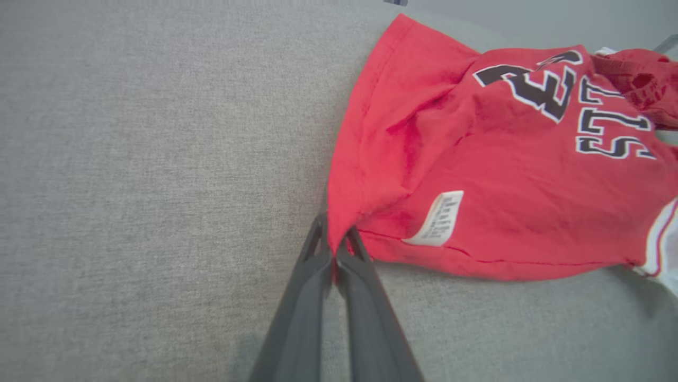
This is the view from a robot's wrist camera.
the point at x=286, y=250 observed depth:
139mm
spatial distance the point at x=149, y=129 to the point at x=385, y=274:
161mm
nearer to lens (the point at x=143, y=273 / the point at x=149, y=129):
the point at x=143, y=273
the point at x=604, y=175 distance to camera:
178mm
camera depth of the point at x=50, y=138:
137mm
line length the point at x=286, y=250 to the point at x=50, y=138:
146mm
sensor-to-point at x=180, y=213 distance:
135mm
